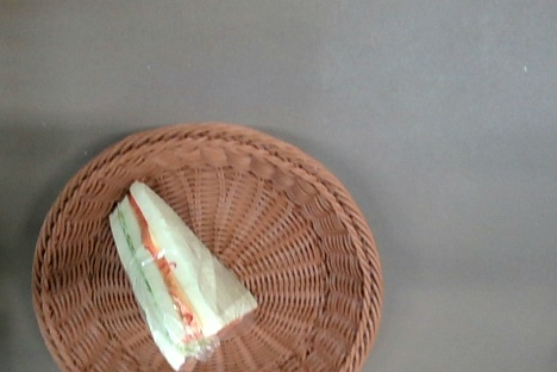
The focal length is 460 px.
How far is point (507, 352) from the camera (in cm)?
45.3
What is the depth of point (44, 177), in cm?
40.9
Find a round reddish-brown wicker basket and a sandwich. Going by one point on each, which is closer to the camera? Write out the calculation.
Round reddish-brown wicker basket: at (305, 239), depth ≈ 40.7 cm
Sandwich: at (180, 277), depth ≈ 33.0 cm
Comparison: 33.0 < 40.7
Closer to the camera: sandwich
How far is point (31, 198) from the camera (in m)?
0.415
